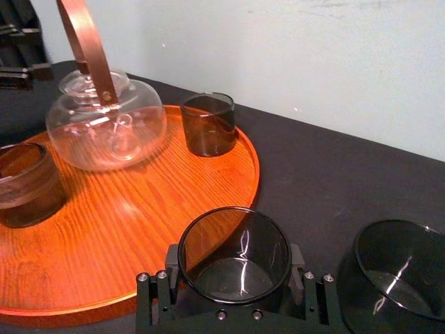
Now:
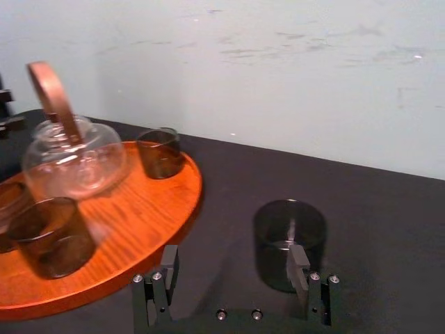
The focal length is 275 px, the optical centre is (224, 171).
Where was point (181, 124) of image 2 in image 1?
[234, 90]
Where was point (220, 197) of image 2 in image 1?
[282, 190]
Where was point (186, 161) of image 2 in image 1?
[240, 138]
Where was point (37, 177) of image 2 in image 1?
[63, 140]
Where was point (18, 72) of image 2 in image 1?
[57, 16]
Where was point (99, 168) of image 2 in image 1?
[134, 135]
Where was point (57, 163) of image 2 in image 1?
[86, 124]
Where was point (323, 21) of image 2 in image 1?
out of view
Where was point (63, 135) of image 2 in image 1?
[94, 90]
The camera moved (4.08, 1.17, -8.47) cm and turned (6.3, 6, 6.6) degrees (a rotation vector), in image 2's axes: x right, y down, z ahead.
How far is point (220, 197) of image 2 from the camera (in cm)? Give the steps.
Match in image 1: (282, 190)
Lens distortion: small
Without the rotation = (282, 190) rotated by (-6.3, -6, -6.6) degrees = (257, 215)
Shift in x = 257 - 220 = 37 px
Pixels from centre = 257 - 224 = 33 px
Depth = (focal length * move right - pixels from centre * move ahead) / shift = (275 * 4.08 - 33 * (-8.47)) / 37 = (1122 - (-279.51)) / 37 = 1401.51 / 37 = 37.9 cm
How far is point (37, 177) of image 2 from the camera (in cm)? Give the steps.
Match in image 1: (63, 140)
Lens distortion: small
Without the rotation = (63, 140) rotated by (-6.3, -6, -6.6) degrees = (21, 191)
Shift in x = 21 - 37 = -16 px
Pixels from centre = 21 - 224 = -203 px
Depth = (focal length * move right - pixels from centre * move ahead) / shift = (275 * 4.08 - (-203) * (-8.47)) / (-16) = (1122 - 1719.41) / (-16) = -597.41 / (-16) = 37.3 cm
